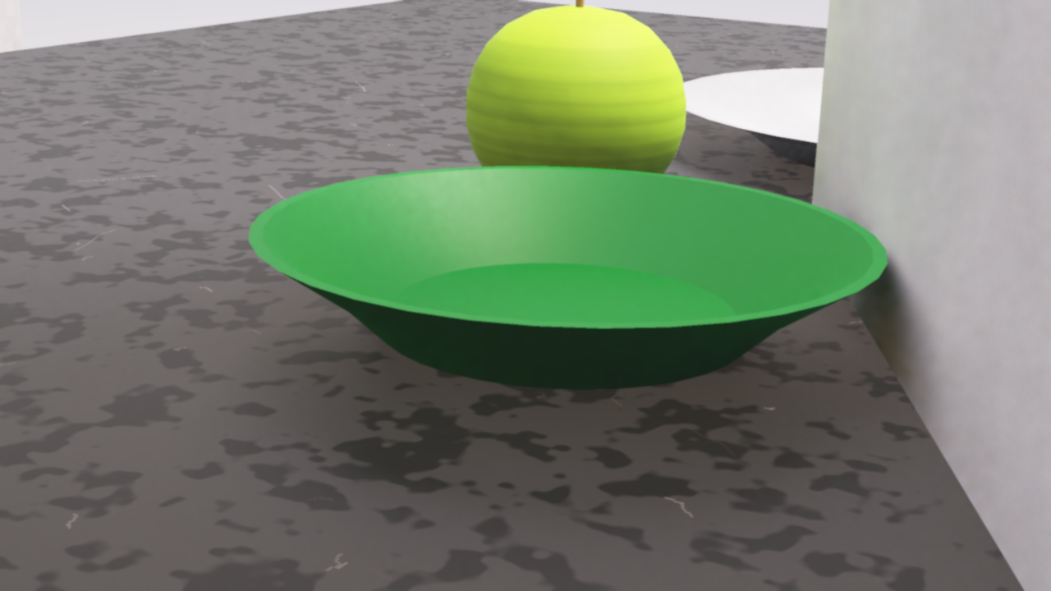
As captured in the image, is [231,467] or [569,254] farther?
[569,254]

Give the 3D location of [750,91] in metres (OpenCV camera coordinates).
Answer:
(0.089, -0.081, 0.609)

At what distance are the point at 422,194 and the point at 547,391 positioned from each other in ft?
0.332

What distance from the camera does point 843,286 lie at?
0.317m

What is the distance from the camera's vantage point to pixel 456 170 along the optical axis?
405 millimetres

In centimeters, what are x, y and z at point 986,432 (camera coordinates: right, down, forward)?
(7.7, 2.3, 25.7)

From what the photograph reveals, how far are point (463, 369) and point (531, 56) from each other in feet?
0.465

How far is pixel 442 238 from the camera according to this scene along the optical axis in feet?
1.271

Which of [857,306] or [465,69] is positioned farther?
[465,69]

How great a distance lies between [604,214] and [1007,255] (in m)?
0.163

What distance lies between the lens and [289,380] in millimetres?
312

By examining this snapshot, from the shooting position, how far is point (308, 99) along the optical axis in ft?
2.089

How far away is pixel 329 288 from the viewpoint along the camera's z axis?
0.298 meters

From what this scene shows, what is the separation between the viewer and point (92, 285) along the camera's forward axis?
0.372m

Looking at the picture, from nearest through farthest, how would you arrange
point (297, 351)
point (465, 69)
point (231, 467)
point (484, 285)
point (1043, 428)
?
point (1043, 428), point (231, 467), point (297, 351), point (484, 285), point (465, 69)

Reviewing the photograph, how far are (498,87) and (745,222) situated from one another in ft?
0.290

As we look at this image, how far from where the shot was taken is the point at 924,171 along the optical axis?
30.7 centimetres
